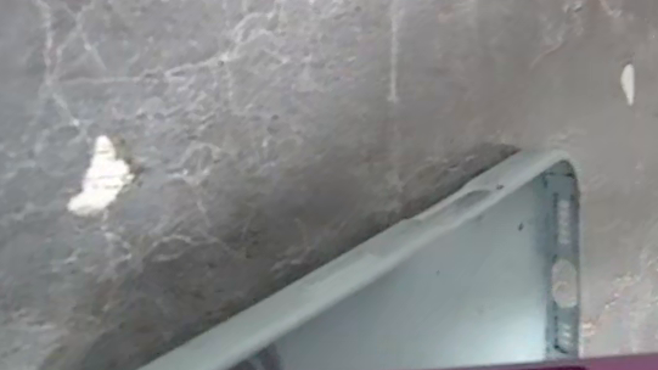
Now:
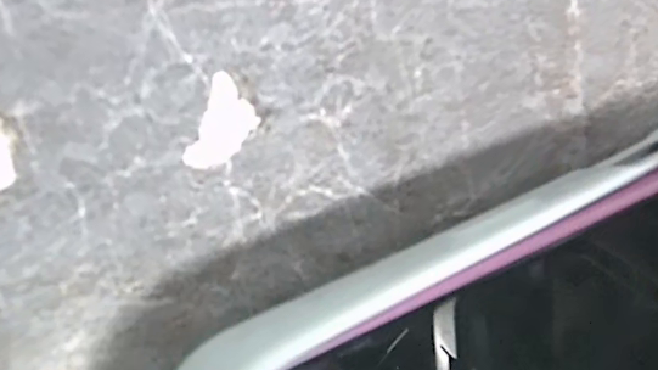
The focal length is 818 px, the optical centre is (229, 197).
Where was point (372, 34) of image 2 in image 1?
[229, 110]
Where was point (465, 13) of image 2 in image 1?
[305, 96]
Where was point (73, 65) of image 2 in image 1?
out of view
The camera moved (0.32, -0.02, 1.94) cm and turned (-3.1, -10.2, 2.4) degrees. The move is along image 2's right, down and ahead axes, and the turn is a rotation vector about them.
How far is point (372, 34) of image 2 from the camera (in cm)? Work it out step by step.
In image 1: (229, 110)
Lens distortion: small, but non-square pixels can throw off triangulation
Depth ≈ 10.9 cm
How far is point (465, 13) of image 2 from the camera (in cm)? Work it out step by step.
In image 1: (305, 96)
Lens distortion: small, but non-square pixels can throw off triangulation
Depth ≈ 11.9 cm
